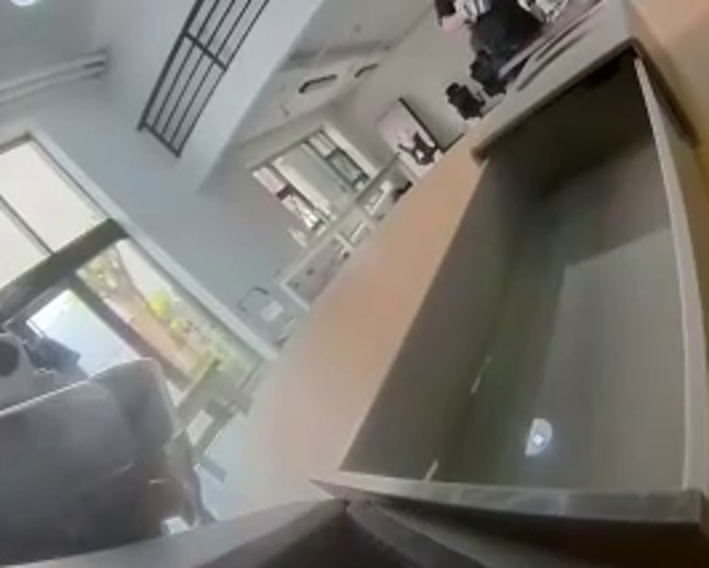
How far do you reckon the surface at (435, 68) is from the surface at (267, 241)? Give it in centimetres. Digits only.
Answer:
499
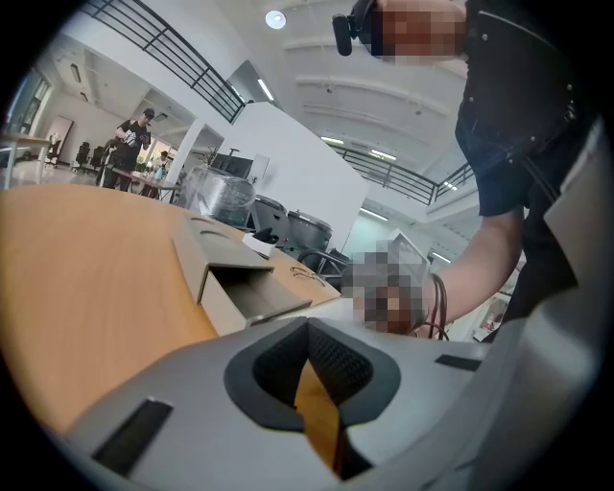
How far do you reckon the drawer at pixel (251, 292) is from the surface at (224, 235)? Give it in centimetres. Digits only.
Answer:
15
